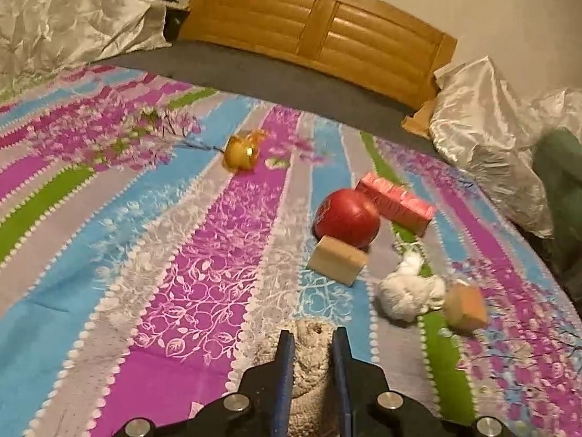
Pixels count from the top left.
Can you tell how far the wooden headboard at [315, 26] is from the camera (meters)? 1.363 meters.
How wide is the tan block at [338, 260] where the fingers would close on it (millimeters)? 50 millimeters.
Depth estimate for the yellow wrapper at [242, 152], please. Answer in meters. 0.439 meters.
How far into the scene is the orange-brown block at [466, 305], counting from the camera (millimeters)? 318 millimeters.
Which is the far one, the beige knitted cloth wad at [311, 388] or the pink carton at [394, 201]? The pink carton.
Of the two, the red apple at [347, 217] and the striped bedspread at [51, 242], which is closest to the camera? The striped bedspread.
